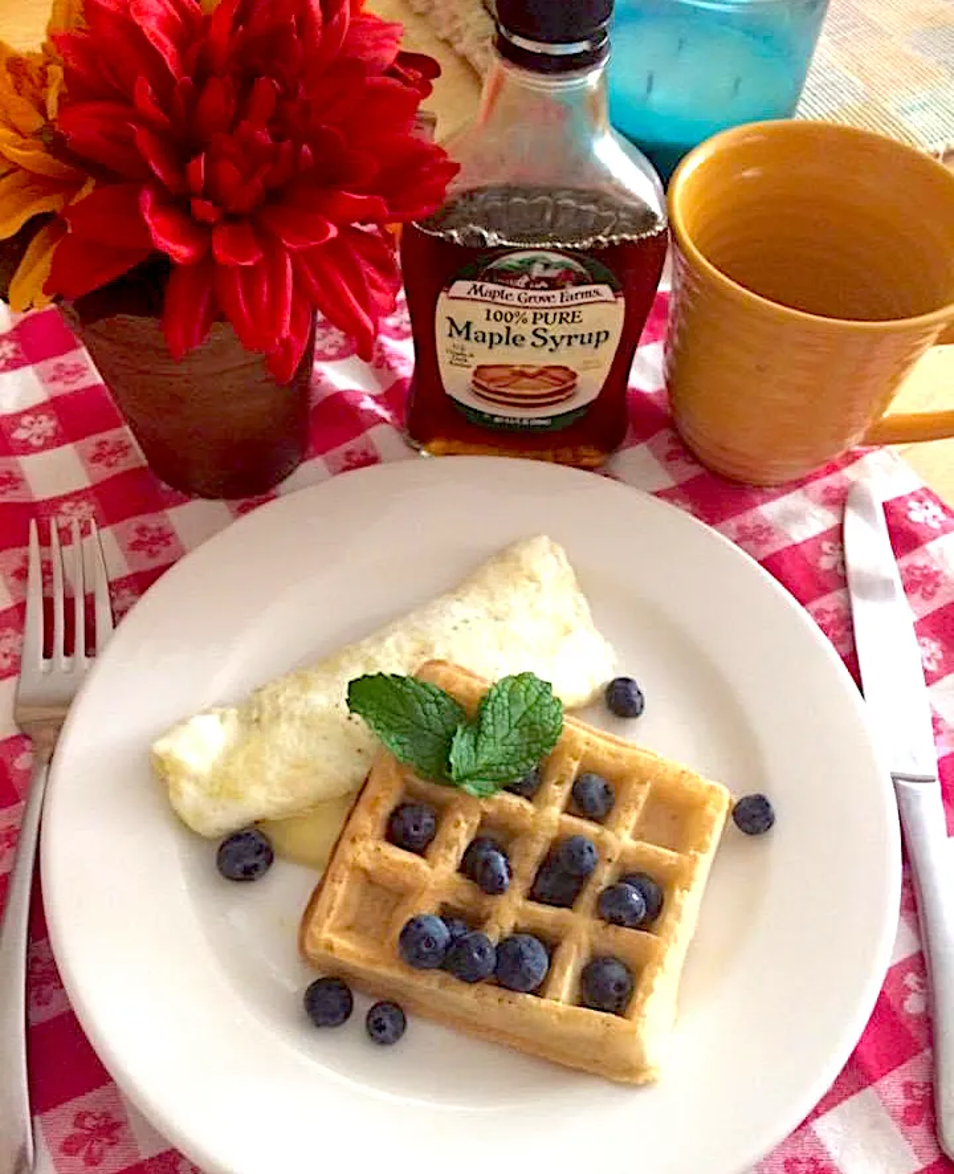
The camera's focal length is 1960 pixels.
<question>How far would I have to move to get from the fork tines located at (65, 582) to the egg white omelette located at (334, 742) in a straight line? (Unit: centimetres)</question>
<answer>11.9</answer>
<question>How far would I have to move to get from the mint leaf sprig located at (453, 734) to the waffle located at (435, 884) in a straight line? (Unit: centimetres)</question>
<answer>4.5</answer>
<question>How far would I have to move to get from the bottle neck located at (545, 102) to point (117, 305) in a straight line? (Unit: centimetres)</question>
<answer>14.5</answer>
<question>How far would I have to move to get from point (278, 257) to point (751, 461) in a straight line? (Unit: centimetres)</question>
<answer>20.9</answer>
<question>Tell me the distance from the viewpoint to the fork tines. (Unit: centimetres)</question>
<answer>65.4</answer>
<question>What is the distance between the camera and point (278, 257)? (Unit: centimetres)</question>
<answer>54.7</answer>
